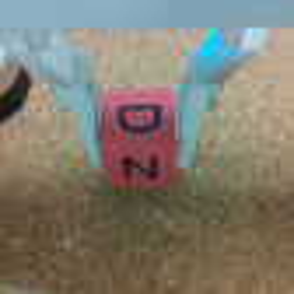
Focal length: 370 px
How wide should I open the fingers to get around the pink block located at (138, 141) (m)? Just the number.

0.032

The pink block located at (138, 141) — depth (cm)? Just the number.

16.9

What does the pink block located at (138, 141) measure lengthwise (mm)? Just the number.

48

